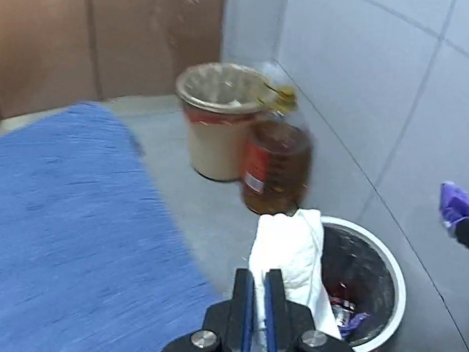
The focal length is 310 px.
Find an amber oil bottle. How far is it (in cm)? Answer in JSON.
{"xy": [276, 169], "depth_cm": 76.0}
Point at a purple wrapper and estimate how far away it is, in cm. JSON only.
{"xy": [456, 205], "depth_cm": 19.5}
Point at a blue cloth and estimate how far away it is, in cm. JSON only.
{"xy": [10, 250], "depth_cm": 19.4}
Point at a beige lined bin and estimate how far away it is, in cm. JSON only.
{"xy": [218, 124], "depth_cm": 76.8}
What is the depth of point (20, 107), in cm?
91.3
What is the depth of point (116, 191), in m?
0.255
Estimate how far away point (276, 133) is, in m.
0.756
